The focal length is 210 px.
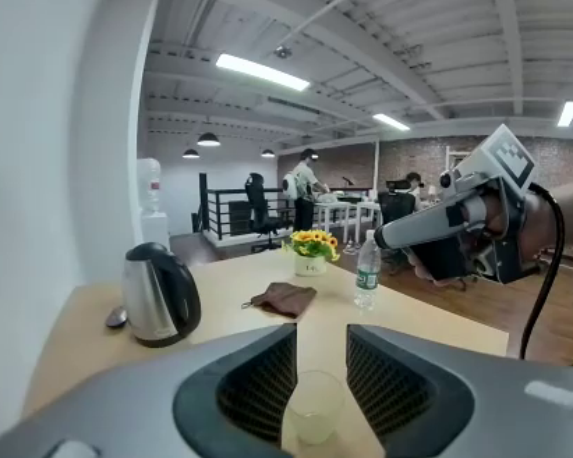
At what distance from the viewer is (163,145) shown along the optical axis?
5.084m

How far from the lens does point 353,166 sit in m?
5.160

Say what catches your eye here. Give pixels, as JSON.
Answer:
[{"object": "clear cup", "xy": [314, 408]}]

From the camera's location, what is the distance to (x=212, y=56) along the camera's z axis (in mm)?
2499

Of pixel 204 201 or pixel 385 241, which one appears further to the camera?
pixel 204 201

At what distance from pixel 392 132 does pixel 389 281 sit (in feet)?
12.944

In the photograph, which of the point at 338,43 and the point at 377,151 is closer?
the point at 338,43

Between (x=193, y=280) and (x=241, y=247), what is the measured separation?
10.640 ft

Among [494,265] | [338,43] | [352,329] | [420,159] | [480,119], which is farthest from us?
[420,159]

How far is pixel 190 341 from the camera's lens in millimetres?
450

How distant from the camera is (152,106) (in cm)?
373.8

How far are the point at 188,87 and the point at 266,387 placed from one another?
15.685 feet

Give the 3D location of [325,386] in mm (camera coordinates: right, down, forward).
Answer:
(64, 289, 327)

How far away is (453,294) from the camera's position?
1847 millimetres

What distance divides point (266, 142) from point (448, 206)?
19.922ft

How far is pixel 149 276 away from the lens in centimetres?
40.7

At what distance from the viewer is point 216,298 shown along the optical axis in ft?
2.102

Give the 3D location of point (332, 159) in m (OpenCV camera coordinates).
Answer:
(1.223, -1.908, 5.449)
